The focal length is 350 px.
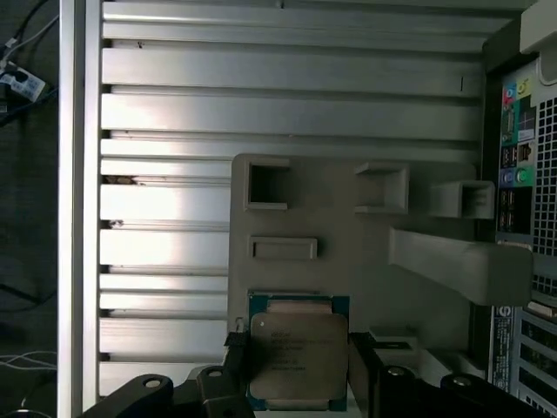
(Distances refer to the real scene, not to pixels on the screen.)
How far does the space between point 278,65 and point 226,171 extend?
104 mm

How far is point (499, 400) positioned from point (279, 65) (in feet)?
0.930

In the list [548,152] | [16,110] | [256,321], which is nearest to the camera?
[256,321]

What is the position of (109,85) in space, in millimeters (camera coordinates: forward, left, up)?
(301, 149, 113)

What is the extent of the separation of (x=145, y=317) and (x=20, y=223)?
1078 millimetres

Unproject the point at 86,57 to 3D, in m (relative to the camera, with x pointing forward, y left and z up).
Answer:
(0.298, 0.168, 0.136)

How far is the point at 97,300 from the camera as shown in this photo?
30.4 cm

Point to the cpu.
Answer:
(296, 355)

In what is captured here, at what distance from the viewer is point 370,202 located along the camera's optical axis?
0.989ft

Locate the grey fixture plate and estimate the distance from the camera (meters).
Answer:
[348, 244], 0.302 meters

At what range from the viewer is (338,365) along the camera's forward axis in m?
0.146

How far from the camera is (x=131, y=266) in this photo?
0.306m

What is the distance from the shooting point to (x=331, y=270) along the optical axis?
0.302 meters

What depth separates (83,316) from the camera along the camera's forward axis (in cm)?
30.4

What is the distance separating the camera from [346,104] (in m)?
0.305

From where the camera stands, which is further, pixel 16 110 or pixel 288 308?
pixel 16 110

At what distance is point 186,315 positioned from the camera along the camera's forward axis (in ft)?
1.009

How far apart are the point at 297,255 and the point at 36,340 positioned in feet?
4.022

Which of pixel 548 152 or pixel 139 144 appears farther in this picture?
pixel 139 144
